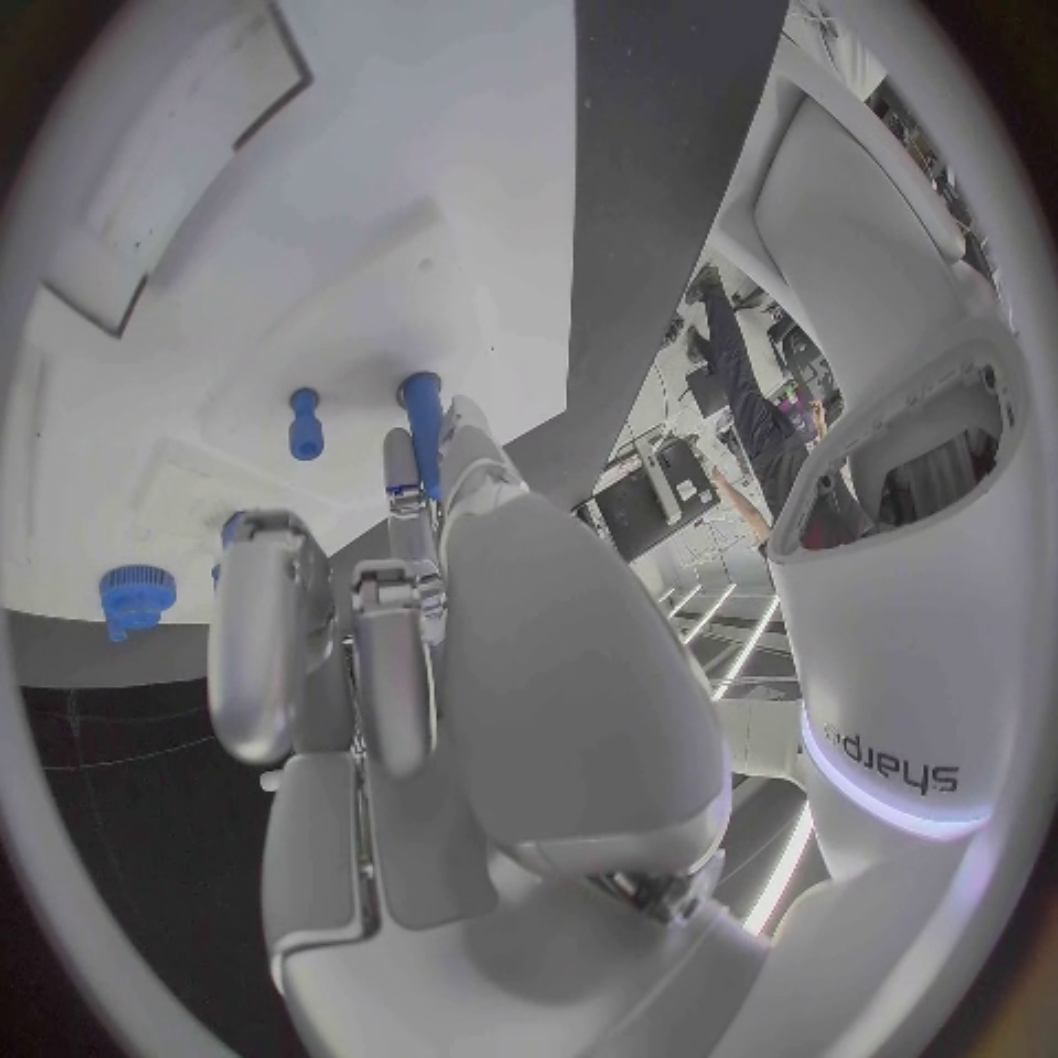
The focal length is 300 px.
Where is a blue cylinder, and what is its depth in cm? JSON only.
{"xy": [307, 430], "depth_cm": 9.0}
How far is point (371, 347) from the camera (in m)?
0.098
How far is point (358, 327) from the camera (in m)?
0.088
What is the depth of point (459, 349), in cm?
12.5
